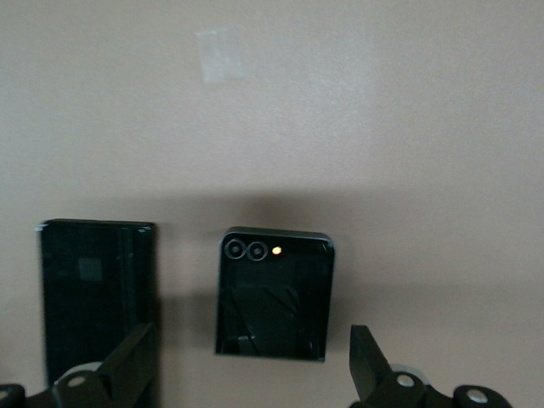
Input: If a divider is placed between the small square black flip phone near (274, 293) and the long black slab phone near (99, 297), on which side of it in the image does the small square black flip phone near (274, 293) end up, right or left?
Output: right
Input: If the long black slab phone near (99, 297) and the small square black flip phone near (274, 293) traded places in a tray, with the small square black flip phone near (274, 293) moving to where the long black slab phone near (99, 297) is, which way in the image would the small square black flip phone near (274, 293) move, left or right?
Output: left
